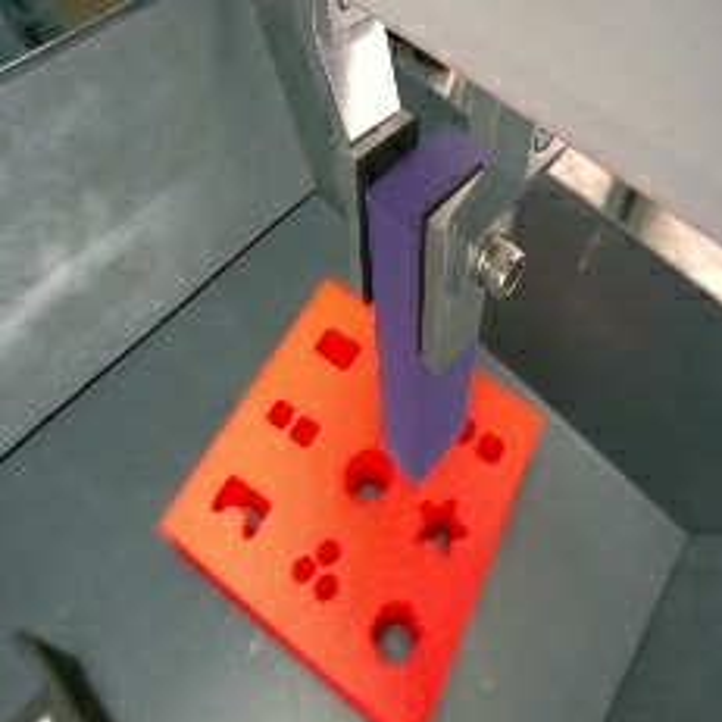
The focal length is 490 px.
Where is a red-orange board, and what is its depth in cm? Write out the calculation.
Location: (298, 514)
Edges: (228, 419), (480, 587)
Size in pixels = sqrt((480 - 228)^2 + (587 - 419)^2) = 303 px
Physical size ≈ 23.0 cm
Depth = focal length * physical size / size in pixels = 490 * 23.0 / 303 = 37.2 cm
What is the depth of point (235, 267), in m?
0.549
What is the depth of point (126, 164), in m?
0.488
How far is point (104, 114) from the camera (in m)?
0.477
